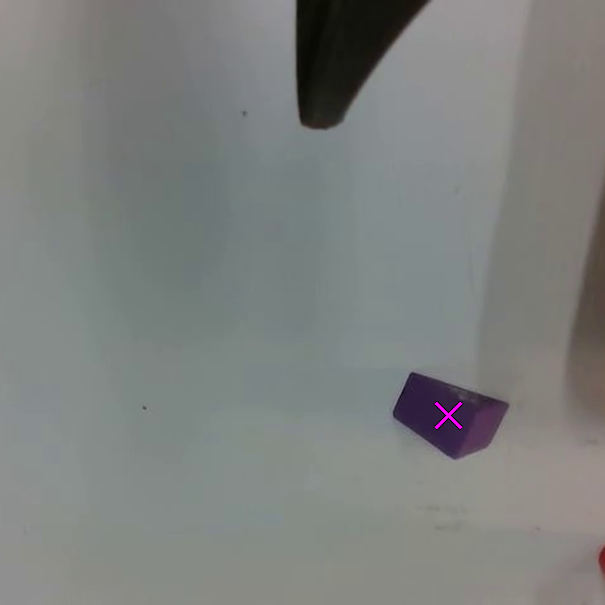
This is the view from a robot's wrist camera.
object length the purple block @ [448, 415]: 2 inches
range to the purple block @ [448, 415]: 16 inches
